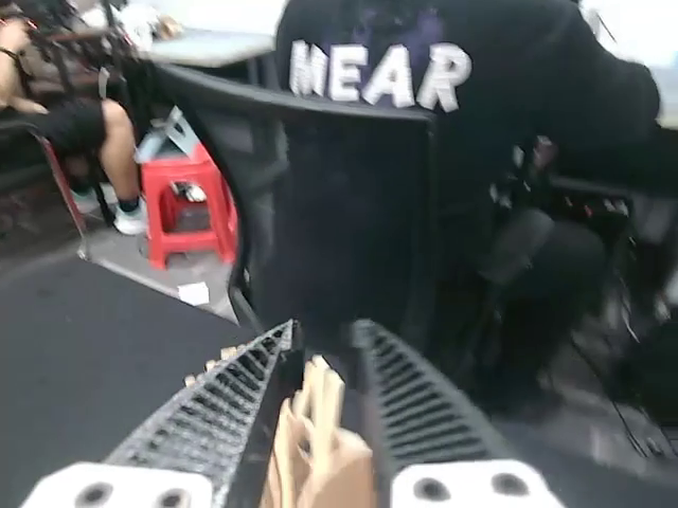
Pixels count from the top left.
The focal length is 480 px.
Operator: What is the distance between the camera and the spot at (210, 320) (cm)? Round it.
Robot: 50 cm
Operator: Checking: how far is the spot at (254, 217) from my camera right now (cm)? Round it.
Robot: 74 cm
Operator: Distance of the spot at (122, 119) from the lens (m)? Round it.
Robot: 1.64 m
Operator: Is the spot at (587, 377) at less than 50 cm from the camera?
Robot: no
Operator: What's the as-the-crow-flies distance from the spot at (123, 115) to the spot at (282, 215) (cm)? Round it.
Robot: 122 cm
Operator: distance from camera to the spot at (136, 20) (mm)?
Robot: 1782 mm
